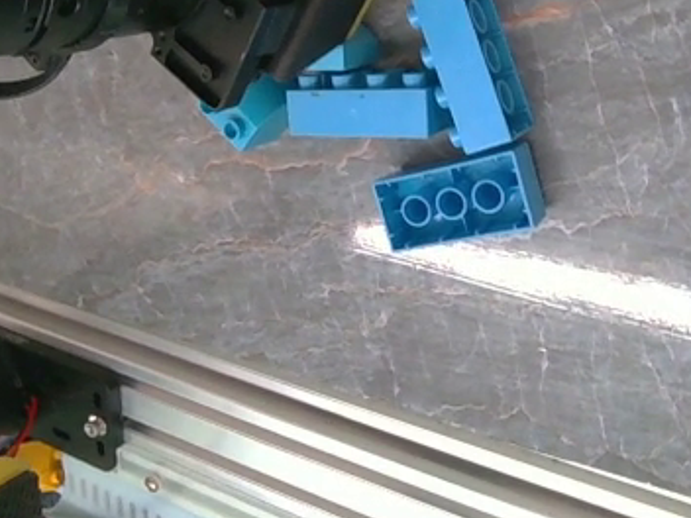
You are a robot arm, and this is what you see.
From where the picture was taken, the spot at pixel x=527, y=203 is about 28.8 centimetres away.
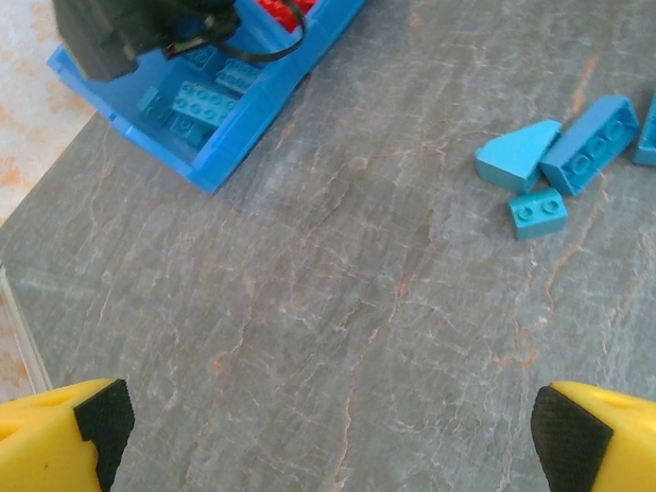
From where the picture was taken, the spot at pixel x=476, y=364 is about 29.2 centimetres away.
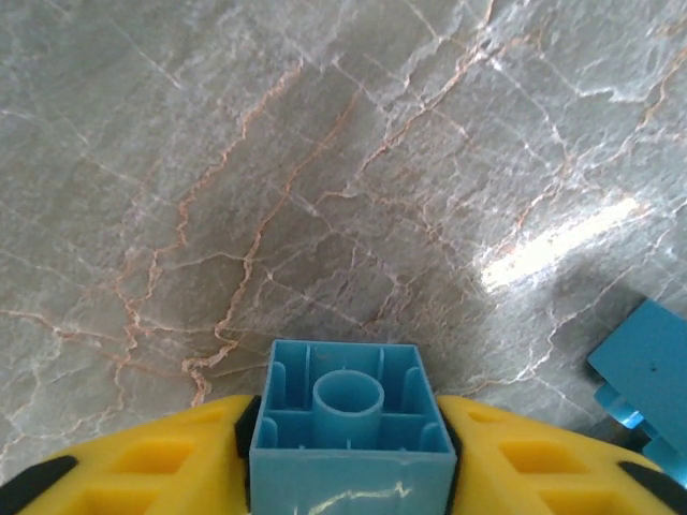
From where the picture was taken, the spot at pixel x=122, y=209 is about 8.2 centimetres away.
